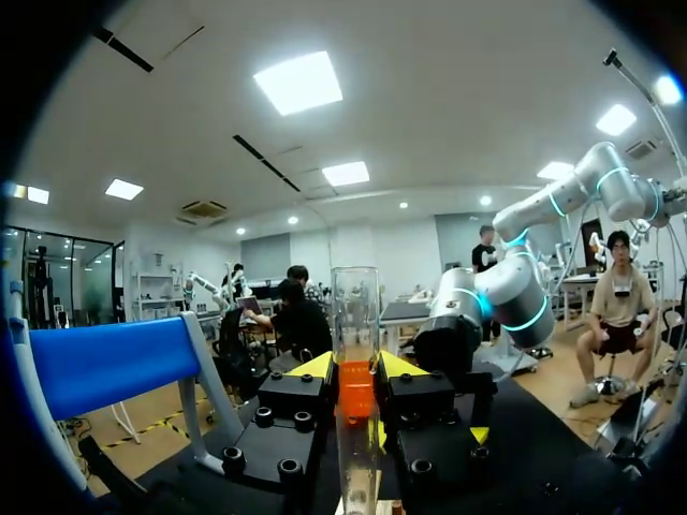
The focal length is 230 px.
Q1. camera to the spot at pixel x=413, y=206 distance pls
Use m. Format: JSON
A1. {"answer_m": 4.485}

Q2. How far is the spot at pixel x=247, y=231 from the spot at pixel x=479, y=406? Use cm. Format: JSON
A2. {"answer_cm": 546.9}

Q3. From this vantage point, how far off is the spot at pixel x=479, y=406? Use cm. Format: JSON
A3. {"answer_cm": 19.0}

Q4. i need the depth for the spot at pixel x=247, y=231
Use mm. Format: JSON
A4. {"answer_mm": 4863}

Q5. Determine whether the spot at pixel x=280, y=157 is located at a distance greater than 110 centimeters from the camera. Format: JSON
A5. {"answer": true}

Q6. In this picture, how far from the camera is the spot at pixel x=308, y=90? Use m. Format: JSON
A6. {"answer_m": 1.391}

